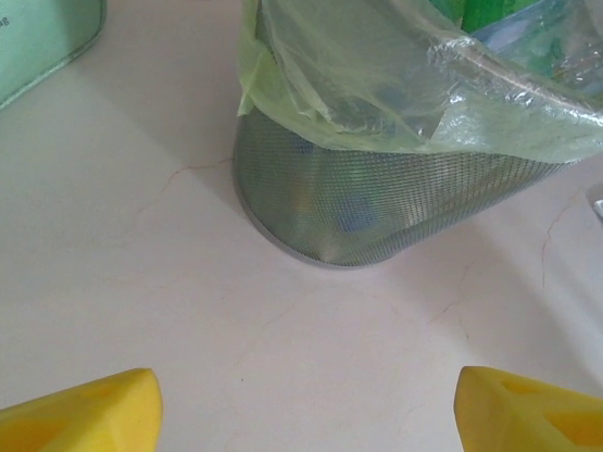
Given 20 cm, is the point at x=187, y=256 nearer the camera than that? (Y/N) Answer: N
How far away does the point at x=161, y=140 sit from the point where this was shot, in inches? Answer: 16.3 in
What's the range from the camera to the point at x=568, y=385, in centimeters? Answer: 44.8 cm
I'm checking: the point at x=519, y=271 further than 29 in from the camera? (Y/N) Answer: N
